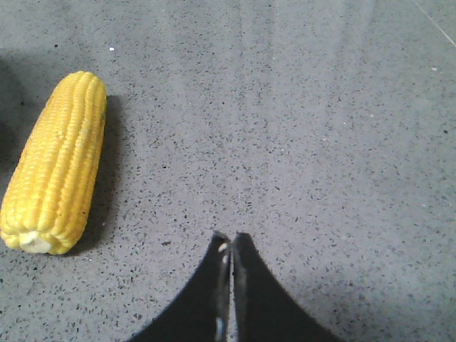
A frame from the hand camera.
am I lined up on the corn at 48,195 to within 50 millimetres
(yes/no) no
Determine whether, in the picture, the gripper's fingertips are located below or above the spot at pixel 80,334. above
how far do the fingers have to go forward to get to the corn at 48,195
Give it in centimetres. approximately 9.5 centimetres
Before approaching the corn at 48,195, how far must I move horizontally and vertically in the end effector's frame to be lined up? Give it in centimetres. left 10.9 centimetres, then down 2.2 centimetres
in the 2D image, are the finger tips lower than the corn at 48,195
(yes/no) yes
